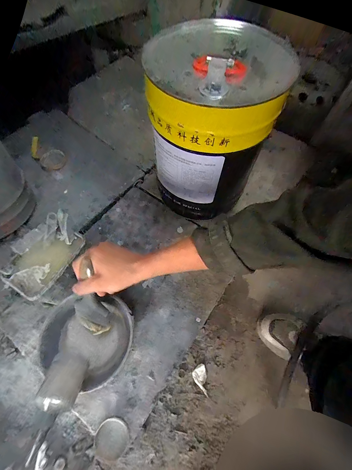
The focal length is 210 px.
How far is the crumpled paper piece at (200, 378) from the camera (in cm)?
48.8
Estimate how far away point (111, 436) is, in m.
0.372
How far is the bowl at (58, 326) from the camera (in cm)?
43.6
